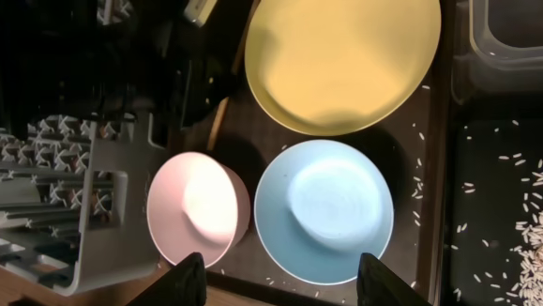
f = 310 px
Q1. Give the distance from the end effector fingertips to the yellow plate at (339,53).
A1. 25.8cm

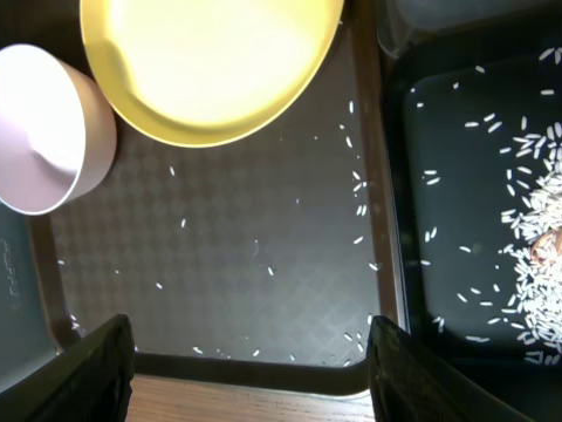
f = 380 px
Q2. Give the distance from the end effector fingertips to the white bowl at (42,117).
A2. 30.4cm

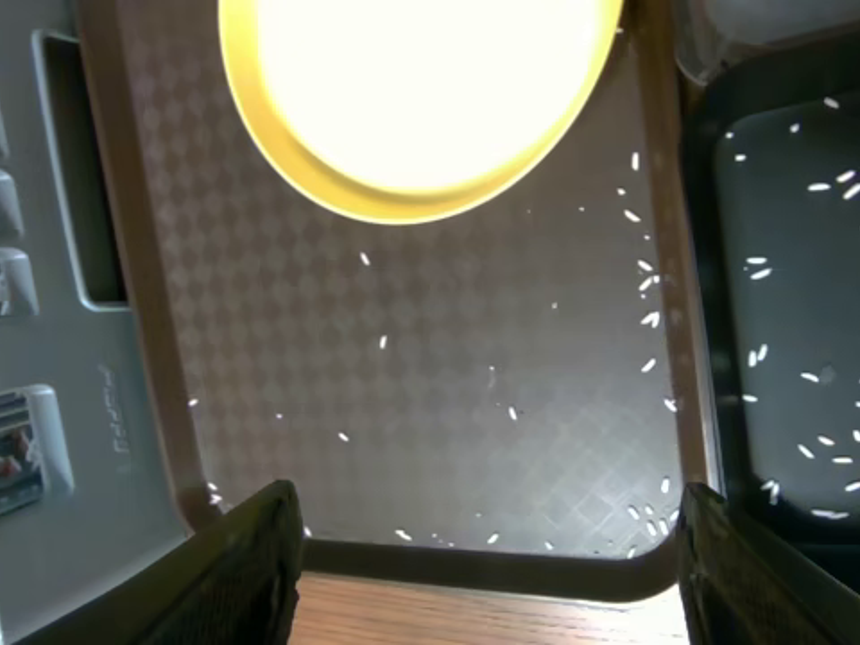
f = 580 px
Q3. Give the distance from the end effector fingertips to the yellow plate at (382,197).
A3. 19.6cm

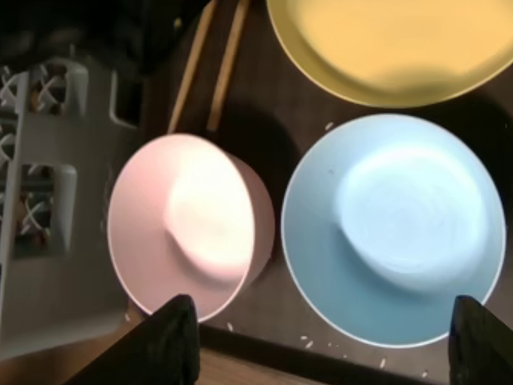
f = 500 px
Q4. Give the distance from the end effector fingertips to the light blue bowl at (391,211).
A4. 20.9cm

